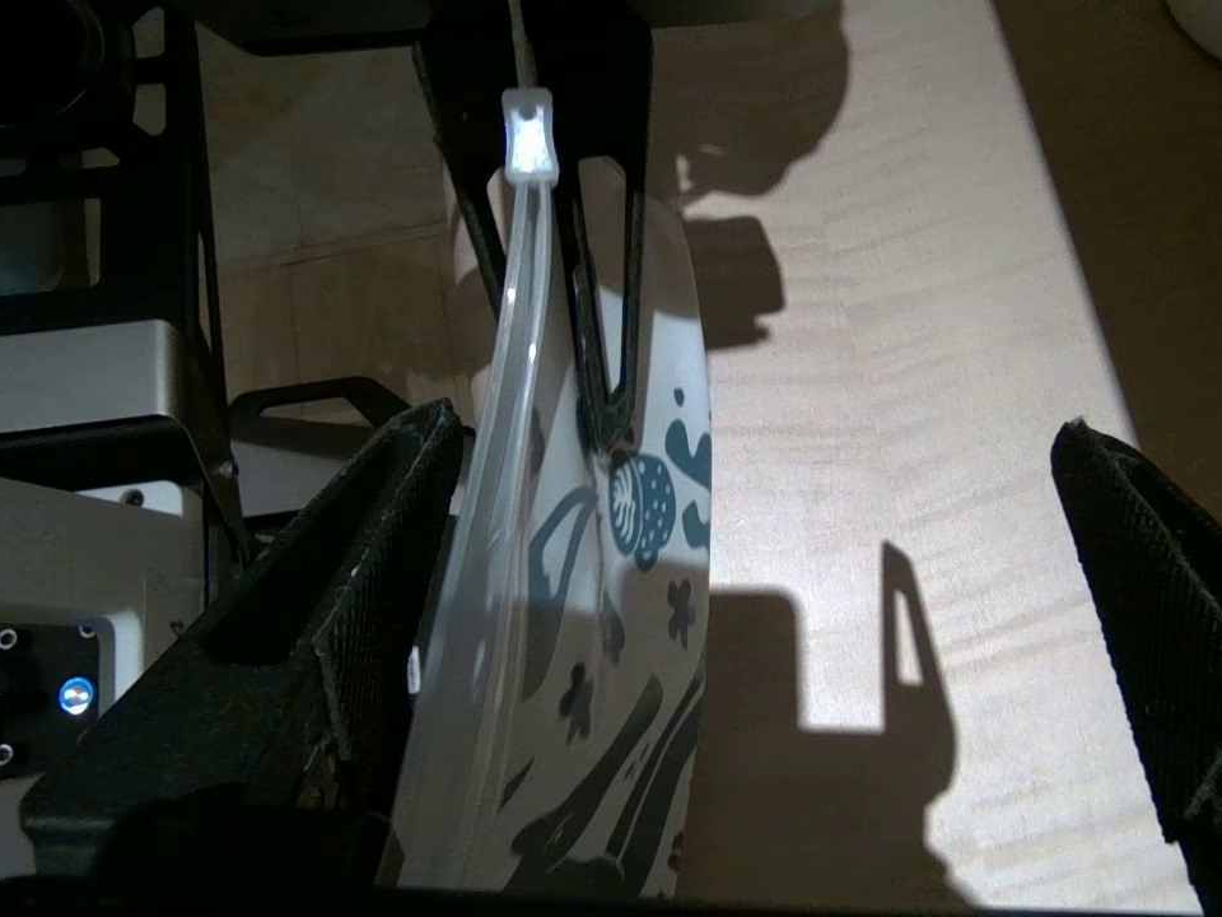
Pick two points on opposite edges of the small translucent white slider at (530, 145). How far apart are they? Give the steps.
Actual size ≈ 1.3 cm
Opposite edges: (527, 89), (532, 183)
Size in the image = √((532 − 527)² + (183 − 89)²) = 94 px
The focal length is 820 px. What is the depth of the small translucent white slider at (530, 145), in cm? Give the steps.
Depth = focal length × actual size / size in the image = 820 × 1.3 / 94 = 11.3 cm
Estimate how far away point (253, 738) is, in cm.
6.4
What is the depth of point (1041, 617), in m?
0.253
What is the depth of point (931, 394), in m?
0.270
